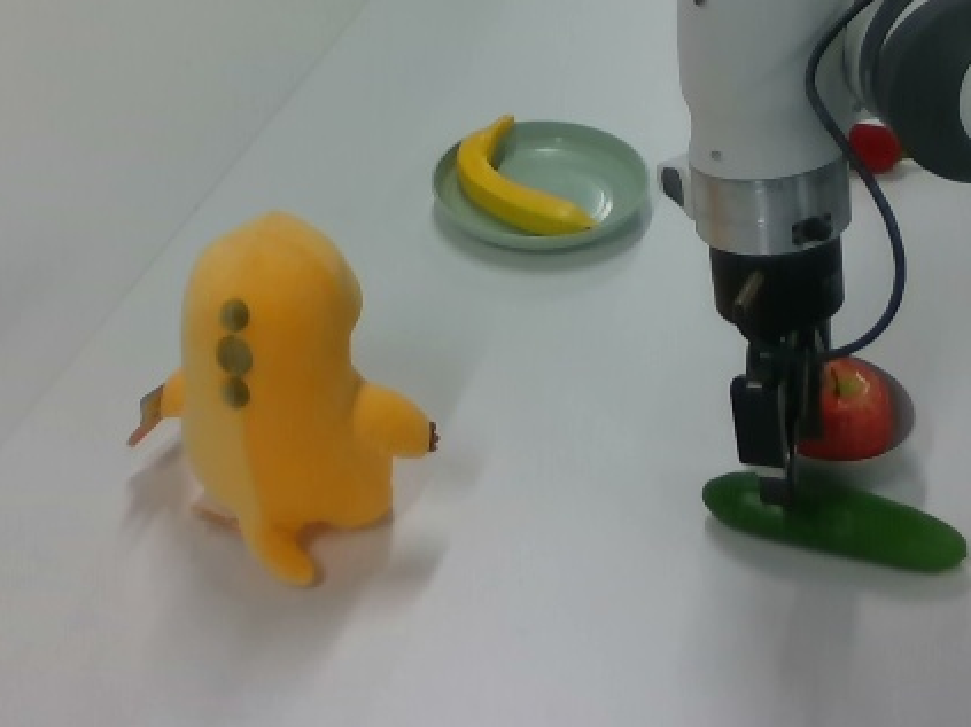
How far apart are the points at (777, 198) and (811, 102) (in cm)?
5.6
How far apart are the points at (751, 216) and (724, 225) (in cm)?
1.9
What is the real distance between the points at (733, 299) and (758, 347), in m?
0.032
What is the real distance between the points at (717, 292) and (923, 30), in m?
0.215
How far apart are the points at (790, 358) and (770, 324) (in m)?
0.032
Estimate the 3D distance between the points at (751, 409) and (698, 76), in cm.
19.6
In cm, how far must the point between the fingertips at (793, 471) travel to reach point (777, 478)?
5.4
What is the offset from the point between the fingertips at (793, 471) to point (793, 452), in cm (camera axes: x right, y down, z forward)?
-1.6, -2.0, -5.7
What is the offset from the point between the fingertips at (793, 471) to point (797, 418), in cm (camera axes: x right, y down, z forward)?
-1.5, -4.1, -6.2
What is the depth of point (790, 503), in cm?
85.8
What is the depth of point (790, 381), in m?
0.830
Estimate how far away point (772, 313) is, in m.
0.806
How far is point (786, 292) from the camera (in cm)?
79.8
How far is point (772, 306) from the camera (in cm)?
80.4
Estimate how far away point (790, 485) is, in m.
0.852
